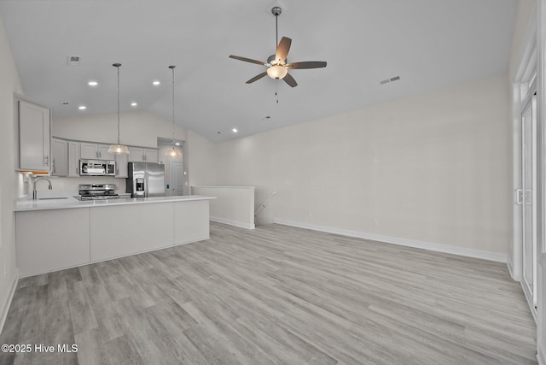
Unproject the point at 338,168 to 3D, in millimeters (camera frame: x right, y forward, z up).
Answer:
(1566, 5781, 328)

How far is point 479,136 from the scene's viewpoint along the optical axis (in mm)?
3877

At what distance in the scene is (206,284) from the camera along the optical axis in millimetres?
2912

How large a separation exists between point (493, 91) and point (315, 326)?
14.5 feet

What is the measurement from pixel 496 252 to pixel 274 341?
393 cm

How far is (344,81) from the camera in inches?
180

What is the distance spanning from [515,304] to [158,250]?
488 centimetres

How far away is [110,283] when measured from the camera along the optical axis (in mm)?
2922

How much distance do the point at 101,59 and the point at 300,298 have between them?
430 cm

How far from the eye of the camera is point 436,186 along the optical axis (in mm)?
4301

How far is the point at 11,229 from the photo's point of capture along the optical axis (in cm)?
276

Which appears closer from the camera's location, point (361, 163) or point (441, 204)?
point (441, 204)

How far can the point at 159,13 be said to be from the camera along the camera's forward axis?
112 inches

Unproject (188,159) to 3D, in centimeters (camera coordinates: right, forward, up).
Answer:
(-316, 896, 86)

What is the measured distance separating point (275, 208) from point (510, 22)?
5.92m

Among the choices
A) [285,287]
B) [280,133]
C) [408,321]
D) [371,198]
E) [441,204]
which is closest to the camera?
[408,321]

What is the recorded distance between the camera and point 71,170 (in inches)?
254

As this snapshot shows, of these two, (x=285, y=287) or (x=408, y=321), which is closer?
(x=408, y=321)

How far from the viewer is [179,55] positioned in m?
4.14

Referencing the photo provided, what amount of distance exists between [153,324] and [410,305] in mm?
2431

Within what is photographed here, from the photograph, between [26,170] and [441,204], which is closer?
[26,170]

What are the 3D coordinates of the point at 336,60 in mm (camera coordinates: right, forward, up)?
(1072, 4062, 2057)

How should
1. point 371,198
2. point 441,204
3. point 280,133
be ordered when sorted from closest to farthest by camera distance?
point 441,204 → point 371,198 → point 280,133
